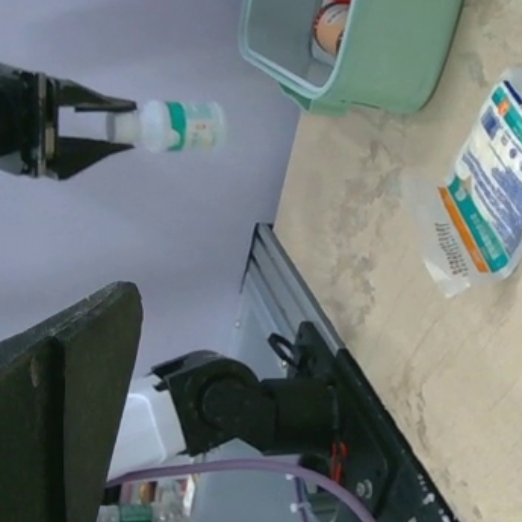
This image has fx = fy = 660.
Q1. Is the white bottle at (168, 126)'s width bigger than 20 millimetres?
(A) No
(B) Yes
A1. (B) Yes

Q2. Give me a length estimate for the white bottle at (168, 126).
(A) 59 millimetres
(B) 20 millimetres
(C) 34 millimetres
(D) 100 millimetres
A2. (D) 100 millimetres

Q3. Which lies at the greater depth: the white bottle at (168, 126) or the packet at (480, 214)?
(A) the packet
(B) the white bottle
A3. (B) the white bottle

